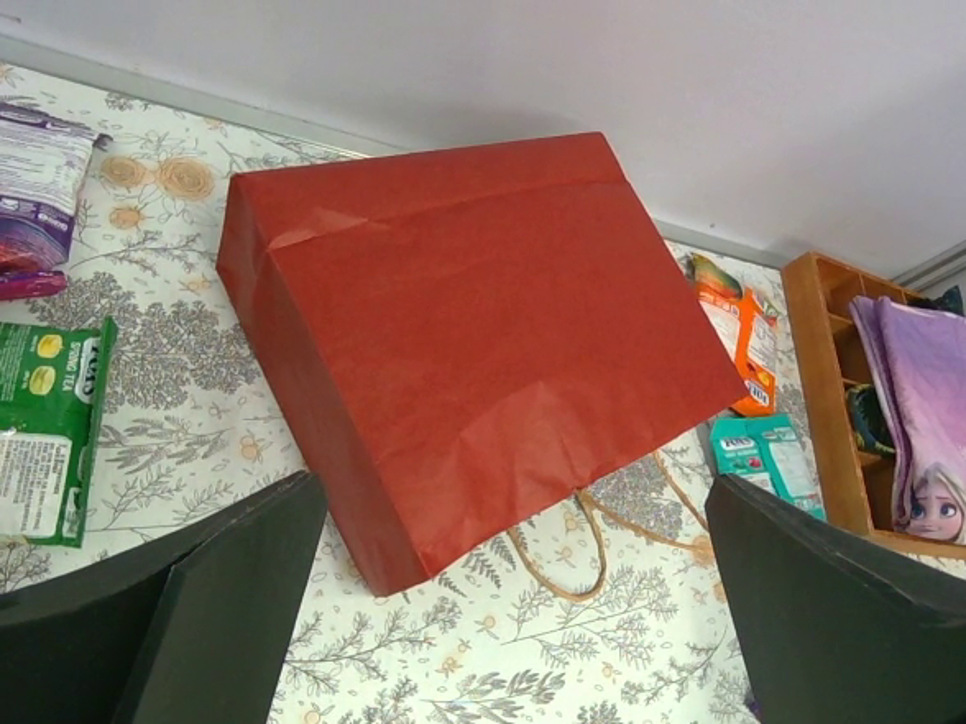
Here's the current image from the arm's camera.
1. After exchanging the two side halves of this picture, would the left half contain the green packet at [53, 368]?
no
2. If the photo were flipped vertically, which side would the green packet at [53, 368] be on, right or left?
left
